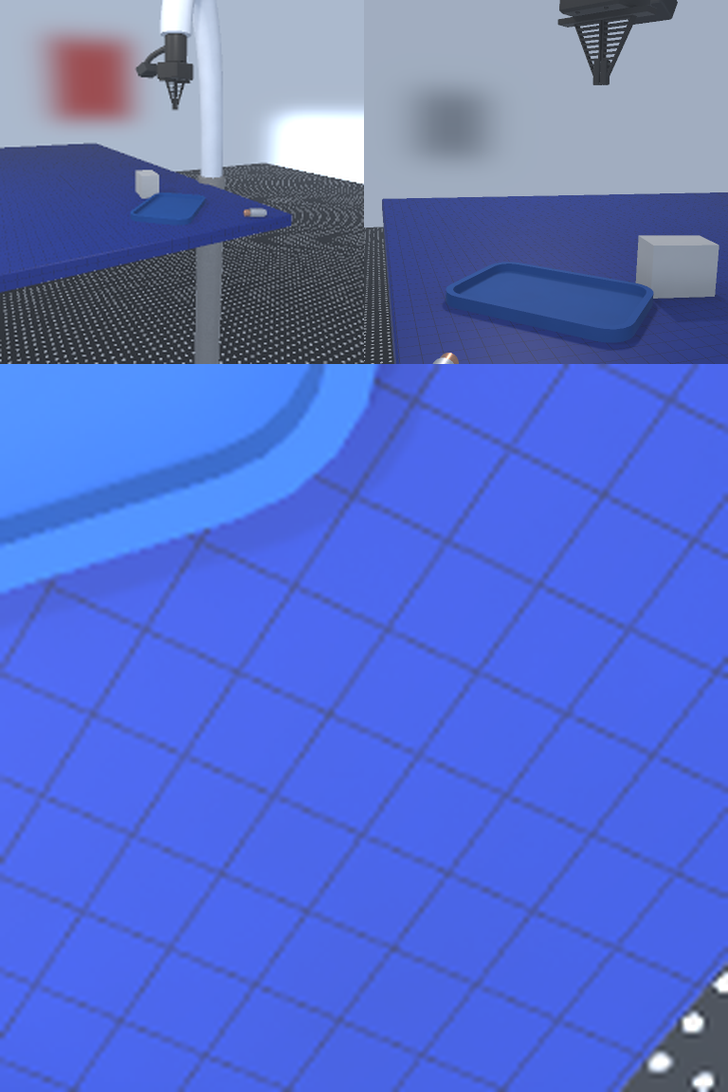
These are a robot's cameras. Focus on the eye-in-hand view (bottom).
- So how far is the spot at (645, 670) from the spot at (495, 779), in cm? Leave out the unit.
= 3.1
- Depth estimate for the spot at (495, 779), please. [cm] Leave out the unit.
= 38.3
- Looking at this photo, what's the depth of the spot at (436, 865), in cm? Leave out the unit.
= 38.9
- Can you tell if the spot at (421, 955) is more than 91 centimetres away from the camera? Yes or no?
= No.
